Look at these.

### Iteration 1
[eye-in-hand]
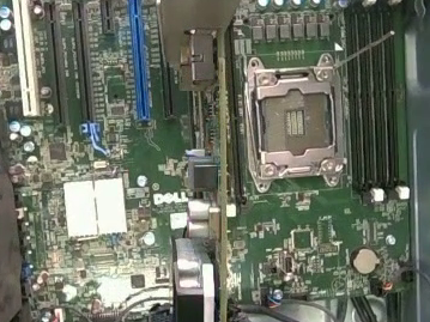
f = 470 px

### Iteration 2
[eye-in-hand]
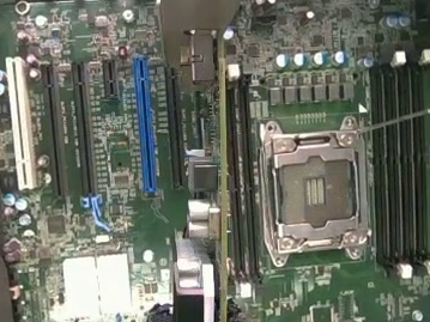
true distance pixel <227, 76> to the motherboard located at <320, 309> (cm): 18.0

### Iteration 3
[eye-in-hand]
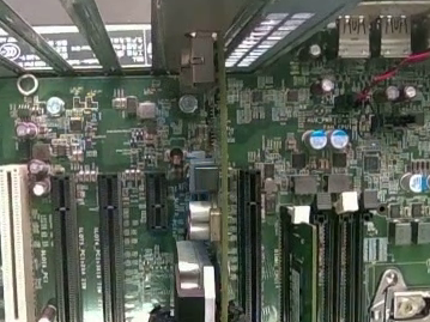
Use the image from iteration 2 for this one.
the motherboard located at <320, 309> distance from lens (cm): 34.7
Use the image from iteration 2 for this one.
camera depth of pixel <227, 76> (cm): 31.5
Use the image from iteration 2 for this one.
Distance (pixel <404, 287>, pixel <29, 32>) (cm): 32.2
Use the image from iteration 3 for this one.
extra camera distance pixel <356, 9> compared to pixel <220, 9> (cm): 7.3
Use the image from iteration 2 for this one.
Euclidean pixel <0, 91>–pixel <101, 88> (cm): 6.6
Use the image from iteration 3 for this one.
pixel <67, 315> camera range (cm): 20.4
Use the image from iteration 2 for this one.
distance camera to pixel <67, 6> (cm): 31.2
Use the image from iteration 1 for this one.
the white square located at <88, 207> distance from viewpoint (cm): 34.8
